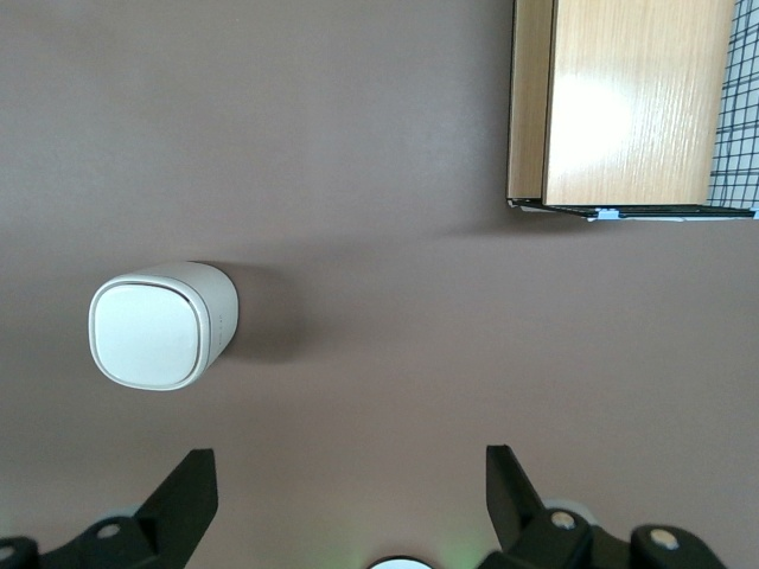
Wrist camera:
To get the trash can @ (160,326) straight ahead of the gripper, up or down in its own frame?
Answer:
The gripper should go down.
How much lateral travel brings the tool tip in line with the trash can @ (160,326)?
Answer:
Around 23.4 centimetres left.
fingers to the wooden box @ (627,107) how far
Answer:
roughly 41.2 centimetres
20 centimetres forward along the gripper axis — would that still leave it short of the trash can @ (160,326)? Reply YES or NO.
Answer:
YES.
